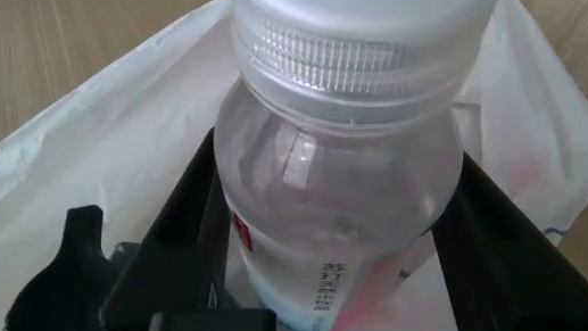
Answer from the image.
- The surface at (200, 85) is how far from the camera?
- 20.0 cm
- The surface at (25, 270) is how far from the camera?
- 18.1 cm
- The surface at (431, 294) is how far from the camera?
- 20.0 cm
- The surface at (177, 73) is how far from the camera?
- 19.0 cm
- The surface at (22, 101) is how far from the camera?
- 28.3 cm
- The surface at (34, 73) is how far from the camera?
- 30.2 cm
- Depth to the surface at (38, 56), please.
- 31.4 cm
